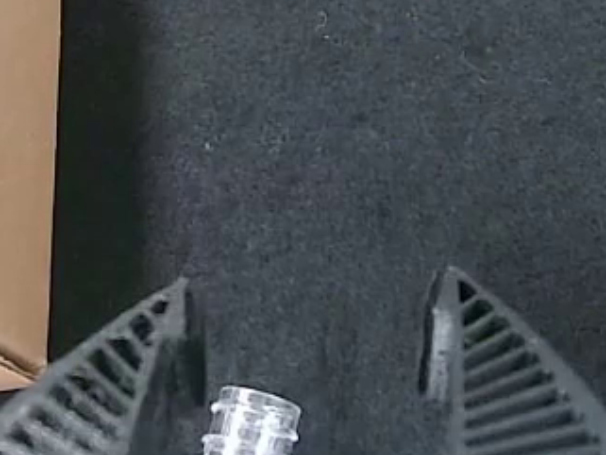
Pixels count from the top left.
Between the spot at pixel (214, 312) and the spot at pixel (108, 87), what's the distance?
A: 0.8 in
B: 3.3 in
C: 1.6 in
B
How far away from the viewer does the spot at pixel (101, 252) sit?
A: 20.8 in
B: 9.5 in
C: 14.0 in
B
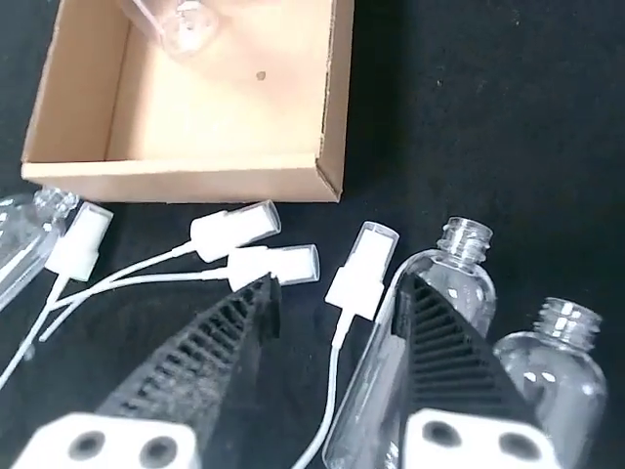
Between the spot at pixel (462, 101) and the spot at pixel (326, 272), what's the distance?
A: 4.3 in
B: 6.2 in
A
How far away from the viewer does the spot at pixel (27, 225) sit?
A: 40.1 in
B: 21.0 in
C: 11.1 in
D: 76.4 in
C
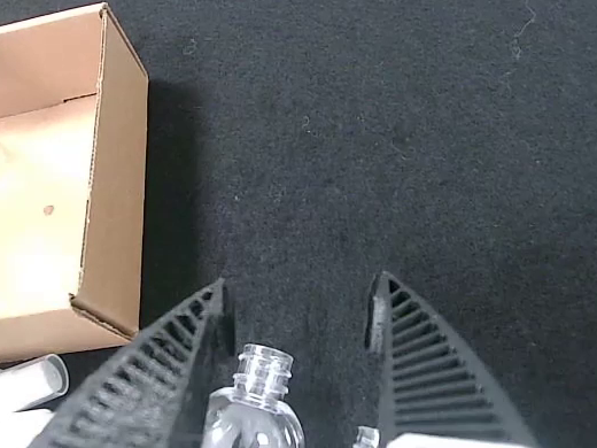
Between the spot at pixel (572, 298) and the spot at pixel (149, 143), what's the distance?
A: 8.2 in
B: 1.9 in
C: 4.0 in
A
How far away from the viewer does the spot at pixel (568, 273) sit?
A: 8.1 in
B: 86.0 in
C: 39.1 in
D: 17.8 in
A
